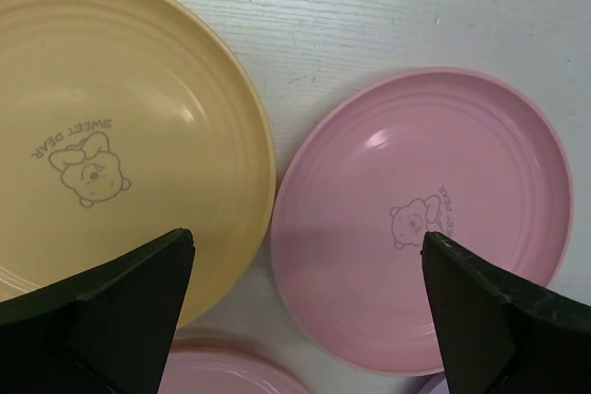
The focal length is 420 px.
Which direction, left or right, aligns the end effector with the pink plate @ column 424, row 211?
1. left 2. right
2
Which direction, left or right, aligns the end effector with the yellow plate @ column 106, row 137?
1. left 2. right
1
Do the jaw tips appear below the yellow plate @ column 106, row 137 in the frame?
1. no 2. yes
2
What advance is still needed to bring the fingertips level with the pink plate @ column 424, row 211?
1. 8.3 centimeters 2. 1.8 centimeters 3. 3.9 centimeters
1
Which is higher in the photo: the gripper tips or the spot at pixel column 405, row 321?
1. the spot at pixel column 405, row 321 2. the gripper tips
2
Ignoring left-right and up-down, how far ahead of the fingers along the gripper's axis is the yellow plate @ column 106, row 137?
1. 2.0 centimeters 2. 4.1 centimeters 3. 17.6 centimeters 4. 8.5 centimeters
4
